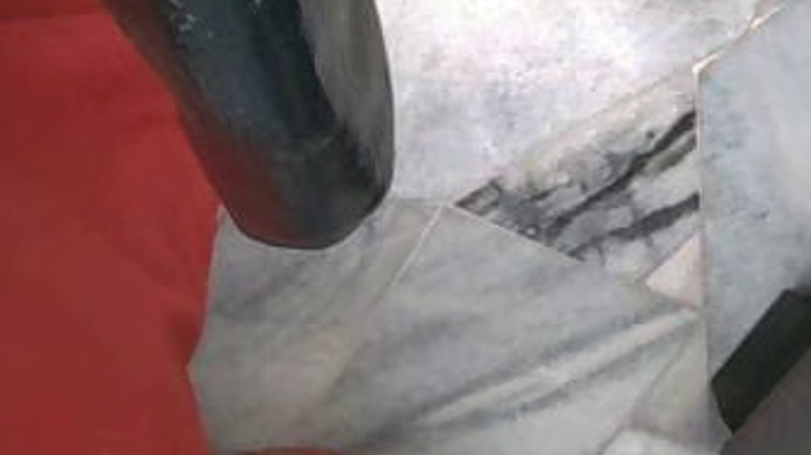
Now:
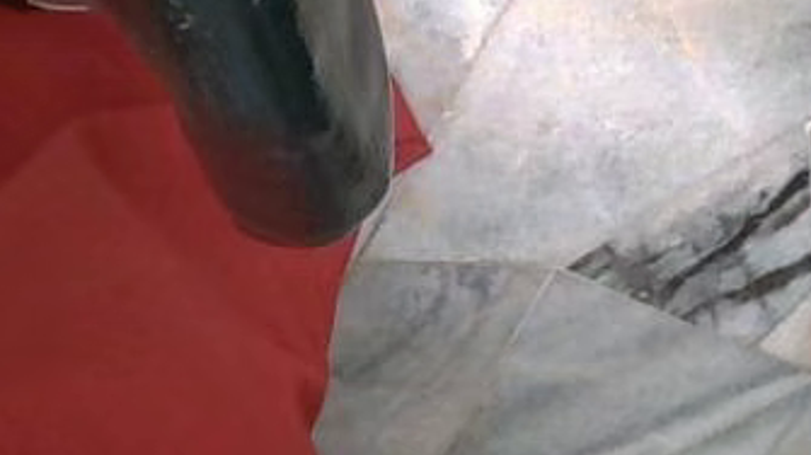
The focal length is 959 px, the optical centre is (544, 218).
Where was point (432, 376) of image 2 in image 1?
[317, 311]
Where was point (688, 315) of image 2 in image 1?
[575, 252]
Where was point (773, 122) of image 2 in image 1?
[662, 62]
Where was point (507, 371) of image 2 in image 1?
[394, 306]
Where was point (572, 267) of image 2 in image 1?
[460, 203]
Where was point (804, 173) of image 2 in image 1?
[691, 114]
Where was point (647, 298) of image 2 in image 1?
[535, 235]
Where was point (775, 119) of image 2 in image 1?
[664, 60]
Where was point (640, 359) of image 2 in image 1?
[527, 295]
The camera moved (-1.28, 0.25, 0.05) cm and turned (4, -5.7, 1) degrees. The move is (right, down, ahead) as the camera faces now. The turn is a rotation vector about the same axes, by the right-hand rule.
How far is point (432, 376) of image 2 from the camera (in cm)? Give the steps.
Match in image 1: (317, 311)
Lens distortion: small
With the camera's turn undone = (317, 311) rotated by (-4, 5.7, -1) degrees = (416, 380)
Parallax in x = 416 - 432 = -16 px
Pixels from centre = 416 - 544 = -128 px
Depth = (focal length × move right - pixels from centre × move ahead) / parallax = (959 × (-1.28) - (-128) × 0.05) / (-16) = (-1227.52 - (-6.4)) / (-16) = -1221.12 / (-16) = 76.3 cm
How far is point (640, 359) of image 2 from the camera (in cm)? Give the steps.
Match in image 1: (527, 295)
Lens distortion: small
With the camera's turn undone = (527, 295) rotated by (-4, 5.7, -1) degrees = (625, 363)
Parallax in x = 625 - 640 = -15 px
Pixels from centre = 625 - 544 = 81 px
Depth = (focal length × move right - pixels from centre × move ahead) / parallax = (959 × (-1.28) - 81 × 0.05) / (-15) = (-1227.52 - 4.05) / (-15) = -1231.57 / (-15) = 82.1 cm
